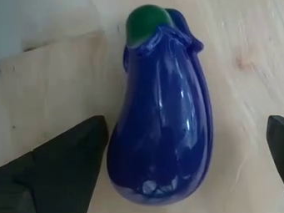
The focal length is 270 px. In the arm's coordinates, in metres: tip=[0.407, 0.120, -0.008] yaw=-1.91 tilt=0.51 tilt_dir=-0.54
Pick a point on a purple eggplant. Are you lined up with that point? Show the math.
Purple eggplant: at (159, 128)
Going straight down, the gripper lands at: (193, 127)
Error right in the picture: about -0.016 m
Error up in the picture: about 0.000 m
Picture right, in the arm's axes = (cos(yaw), sin(yaw)) = (cos(-1.91), sin(-1.91)) = (-0.333, -0.943)
Picture up, in the arm's axes = (-sin(yaw), cos(yaw)) = (0.943, -0.333)
Move = error right * picture right + error up * picture up = -0.016 * (-0.333, -0.943) + 0.000 * (0.943, -0.333) = (0.005, 0.015) m
Goal = tip + move = (0.407, 0.120) + (0.005, 0.015) = (0.412, 0.135) m
Distance to move = sqrt(0.005^2 + 0.015^2) = 0.016 m
Lined up (within 0.02 m)? 0.016 < 0.02, so yes
